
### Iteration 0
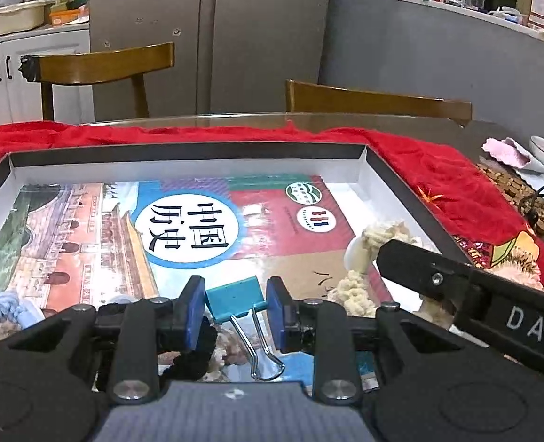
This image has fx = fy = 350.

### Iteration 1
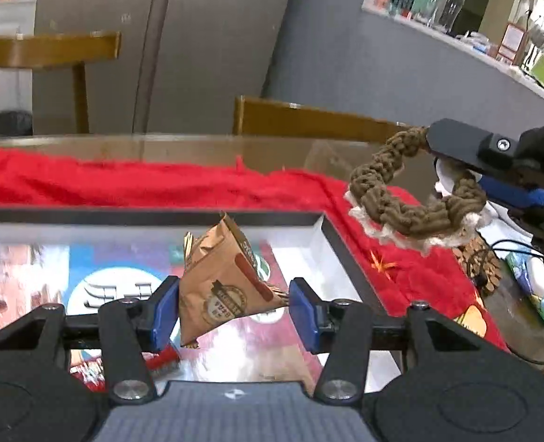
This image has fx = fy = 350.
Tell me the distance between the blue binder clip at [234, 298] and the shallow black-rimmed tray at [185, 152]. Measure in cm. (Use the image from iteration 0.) 17.4cm
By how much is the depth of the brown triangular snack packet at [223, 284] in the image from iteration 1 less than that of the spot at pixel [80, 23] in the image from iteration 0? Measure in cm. 109.3cm
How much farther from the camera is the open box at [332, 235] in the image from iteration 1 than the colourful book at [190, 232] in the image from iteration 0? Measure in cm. 4.8cm
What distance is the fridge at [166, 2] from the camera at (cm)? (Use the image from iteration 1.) 100.5cm
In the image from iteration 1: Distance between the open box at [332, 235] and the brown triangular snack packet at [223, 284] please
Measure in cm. 16.9cm
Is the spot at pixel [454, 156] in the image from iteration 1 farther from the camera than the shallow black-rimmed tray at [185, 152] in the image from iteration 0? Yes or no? no
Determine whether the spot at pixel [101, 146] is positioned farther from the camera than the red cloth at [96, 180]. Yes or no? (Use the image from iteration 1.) yes
